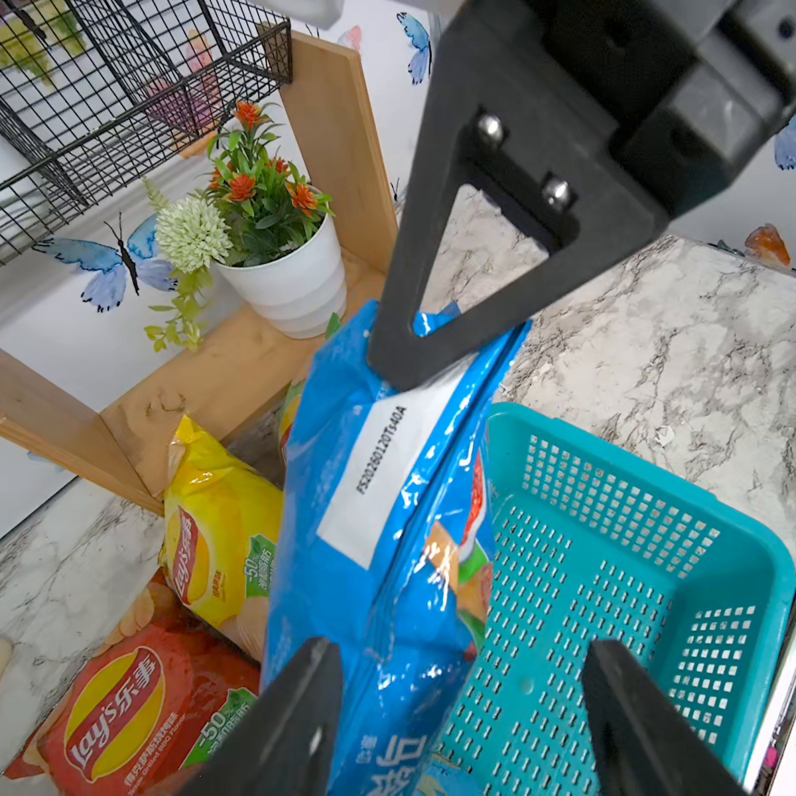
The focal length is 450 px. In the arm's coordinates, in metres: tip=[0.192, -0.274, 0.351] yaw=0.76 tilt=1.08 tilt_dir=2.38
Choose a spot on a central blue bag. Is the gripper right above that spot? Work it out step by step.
Central blue bag: pixel (384, 554)
Going straight down, the gripper lands at: (469, 672)
Error right in the image ≈ -0.019 m
Error up in the image ≈ 0.021 m
Image right, in the arm's axes = (cos(yaw), sin(yaw)) = (cos(0.76), sin(0.76)) = (0.725, 0.689)
Image up, in the arm's axes = (-sin(yaw), cos(yaw)) = (-0.689, 0.725)
Move = error right · image right + error up · image up = -0.019 · (0.725, 0.689) + 0.021 · (-0.689, 0.725) = (-0.028, 0.002) m
Target = tip + move = (0.192, -0.274) + (-0.028, 0.002) = (0.164, -0.272) m
Length of the move = √((-0.028)² + 0.002²) = 0.028 m
Lined up (within 0.02 m)? 0.028 ≥ 0.02, so no
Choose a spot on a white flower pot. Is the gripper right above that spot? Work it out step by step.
White flower pot: pixel (291, 288)
Going straight down, the gripper lands at: (469, 672)
Error right in the image ≈ -0.186 m
Error up in the image ≈ 0.331 m
Image right, in the arm's axes = (cos(yaw), sin(yaw)) = (cos(0.76), sin(0.76)) = (0.725, 0.689)
Image up, in the arm's axes = (-sin(yaw), cos(yaw)) = (-0.689, 0.725)
Move = error right · image right + error up · image up = -0.186 · (0.725, 0.689) + 0.331 · (-0.689, 0.725) = (-0.363, 0.112) m
Target = tip + move = (0.192, -0.274) + (-0.363, 0.112) = (-0.171, -0.162) m
Length of the move = √((-0.363)² + 0.112²) = 0.380 m
Lined up (within 0.02 m)? 0.380 ≥ 0.02, so no
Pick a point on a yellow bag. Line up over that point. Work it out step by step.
Yellow bag: pixel (221, 501)
Going straight down, the gripper lands at: (469, 672)
Error right in the image ≈ -0.224 m
Error up in the image ≈ 0.139 m
Image right, in the arm's axes = (cos(yaw), sin(yaw)) = (cos(0.76), sin(0.76)) = (0.725, 0.689)
Image up, in the arm's axes = (-sin(yaw), cos(yaw)) = (-0.689, 0.725)
Move = error right · image right + error up · image up = -0.224 · (0.725, 0.689) + 0.139 · (-0.689, 0.725) = (-0.258, -0.054) m
Target = tip + move = (0.192, -0.274) + (-0.258, -0.054) = (-0.066, -0.328) m
Length of the move = √((-0.258)² + (-0.054)²) = 0.264 m
Lined up before the move (within 0.02 m)? 0.264 ≥ 0.02, so no
